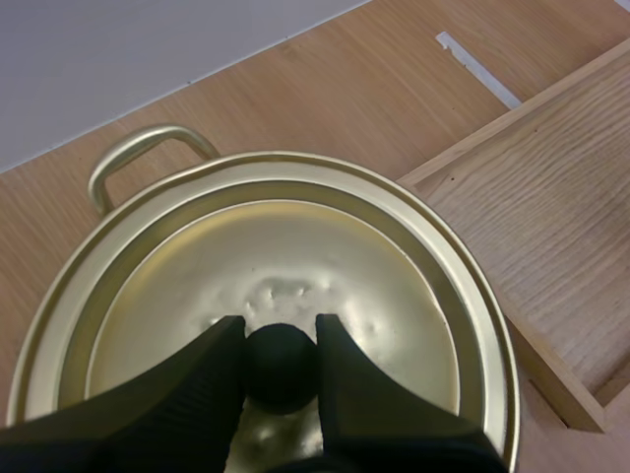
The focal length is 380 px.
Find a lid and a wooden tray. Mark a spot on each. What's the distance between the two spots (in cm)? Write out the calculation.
Lid: pixel (279, 236), depth ≈ 15.0 cm
Wooden tray: pixel (533, 191), depth ≈ 24.4 cm
Gap in the image plane ≈ 15.5 cm
Depth gap = 24.4 − 15.0 = 9.4 cm
Distance = √(gap in the image plane² + depth gap²) = √(15.5² + 9.4²) = 18.1 cm
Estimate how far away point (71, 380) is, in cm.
12.8
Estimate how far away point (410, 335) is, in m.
0.142
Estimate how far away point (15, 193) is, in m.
0.232
